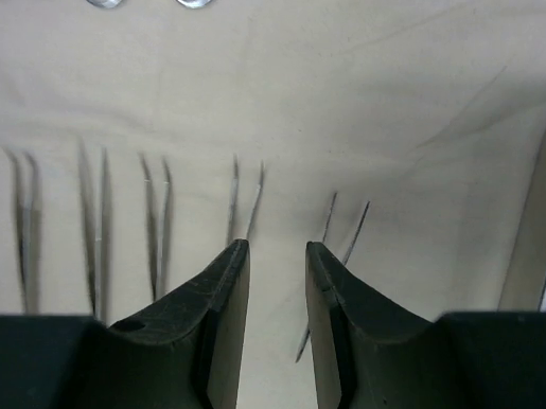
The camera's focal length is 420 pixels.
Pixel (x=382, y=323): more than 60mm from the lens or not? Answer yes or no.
yes
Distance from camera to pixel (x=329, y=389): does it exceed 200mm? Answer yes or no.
no
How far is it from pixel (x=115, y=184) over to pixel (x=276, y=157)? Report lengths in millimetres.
85
